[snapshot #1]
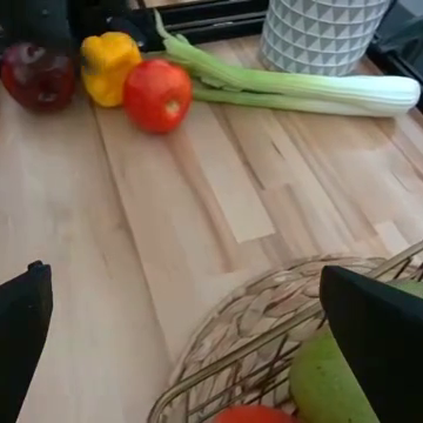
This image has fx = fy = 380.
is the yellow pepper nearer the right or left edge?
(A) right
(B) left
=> B
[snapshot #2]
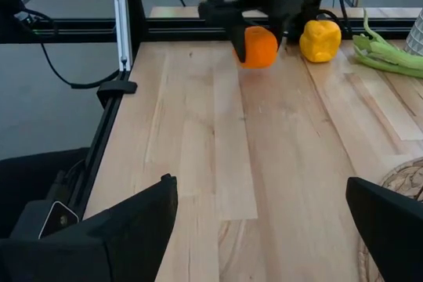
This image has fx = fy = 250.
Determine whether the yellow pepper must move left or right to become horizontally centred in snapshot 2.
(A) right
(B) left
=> B
